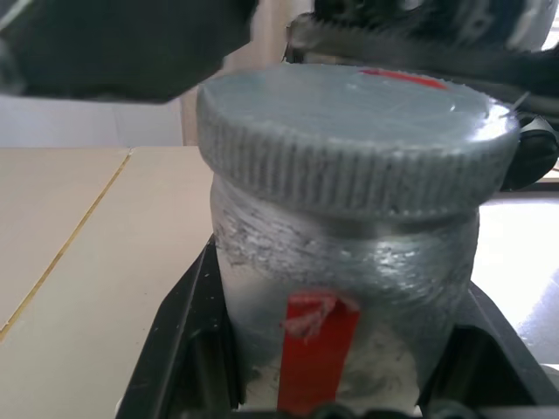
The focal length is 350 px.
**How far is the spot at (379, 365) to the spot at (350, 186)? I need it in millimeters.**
Roughly 32 millimeters

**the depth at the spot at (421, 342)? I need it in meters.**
Roughly 0.06 meters

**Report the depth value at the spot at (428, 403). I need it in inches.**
Roughly 3 inches

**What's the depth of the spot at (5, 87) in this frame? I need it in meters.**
Roughly 0.04 meters

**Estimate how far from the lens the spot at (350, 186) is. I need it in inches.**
Roughly 2 inches

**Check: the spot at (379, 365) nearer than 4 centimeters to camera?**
Nope

